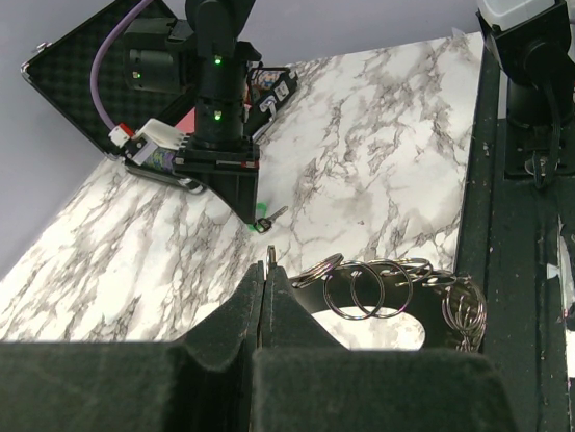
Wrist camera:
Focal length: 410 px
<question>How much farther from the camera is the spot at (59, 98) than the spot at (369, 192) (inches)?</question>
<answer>Something like 7.2 in.</answer>
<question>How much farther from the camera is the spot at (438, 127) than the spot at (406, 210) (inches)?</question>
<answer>Something like 3.0 in.</answer>
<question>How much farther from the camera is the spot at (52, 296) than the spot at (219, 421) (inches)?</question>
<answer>Something like 21.5 in.</answer>
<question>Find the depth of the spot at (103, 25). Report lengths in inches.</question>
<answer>Approximately 28.9 in.</answer>
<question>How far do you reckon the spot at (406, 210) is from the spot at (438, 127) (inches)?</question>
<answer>Approximately 5.9 in.</answer>
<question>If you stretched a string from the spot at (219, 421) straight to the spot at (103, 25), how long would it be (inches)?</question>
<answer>Roughly 33.1 in in a straight line.</answer>
